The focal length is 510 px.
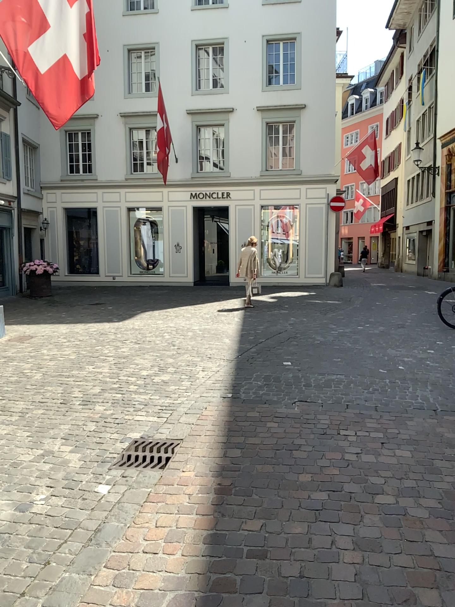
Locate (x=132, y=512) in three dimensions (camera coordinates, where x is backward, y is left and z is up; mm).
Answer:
(-2789, 526, -1157)

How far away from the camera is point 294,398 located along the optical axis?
4754 millimetres

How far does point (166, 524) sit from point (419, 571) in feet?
4.05

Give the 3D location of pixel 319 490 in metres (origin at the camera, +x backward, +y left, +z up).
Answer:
(-2.93, -0.53, -1.09)

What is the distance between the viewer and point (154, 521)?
8.75 feet

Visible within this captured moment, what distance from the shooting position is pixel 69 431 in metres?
3.97

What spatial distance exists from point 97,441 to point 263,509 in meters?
1.57

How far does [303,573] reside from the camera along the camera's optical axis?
2.20 metres

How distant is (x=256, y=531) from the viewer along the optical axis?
8.31 ft

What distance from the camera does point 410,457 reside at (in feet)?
11.0

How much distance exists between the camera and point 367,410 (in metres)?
4.39

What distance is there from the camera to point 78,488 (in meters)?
3.05

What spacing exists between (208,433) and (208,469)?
640 mm

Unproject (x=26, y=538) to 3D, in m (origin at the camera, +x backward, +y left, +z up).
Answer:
(-2.53, 1.01, -1.18)

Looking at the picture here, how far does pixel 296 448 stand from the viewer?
356cm
